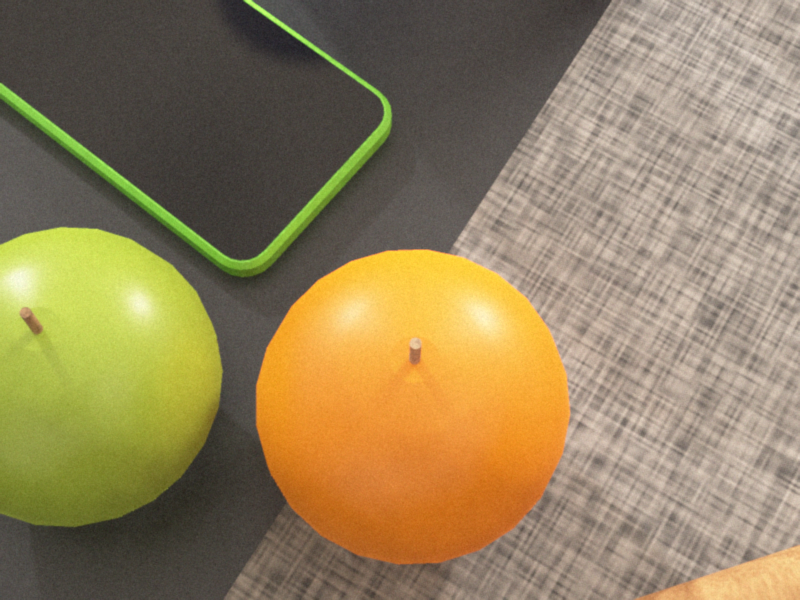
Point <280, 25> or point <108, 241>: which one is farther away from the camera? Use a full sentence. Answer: Of point <280, 25> and point <108, 241>, the more remote from the camera is point <280, 25>.
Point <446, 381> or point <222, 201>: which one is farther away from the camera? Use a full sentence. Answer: Of point <446, 381> and point <222, 201>, the more remote from the camera is point <222, 201>.
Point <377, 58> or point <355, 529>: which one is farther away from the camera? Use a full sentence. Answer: Of point <377, 58> and point <355, 529>, the more remote from the camera is point <377, 58>.
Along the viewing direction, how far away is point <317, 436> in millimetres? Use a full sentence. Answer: As far as I can tell, point <317, 436> is 283 mm from the camera.
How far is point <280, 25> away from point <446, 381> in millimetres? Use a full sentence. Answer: A string stretched from point <280, 25> to point <446, 381> would measure 149 mm.
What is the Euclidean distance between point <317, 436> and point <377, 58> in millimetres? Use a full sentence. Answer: Measured point to point, point <317, 436> and point <377, 58> are 147 mm apart.
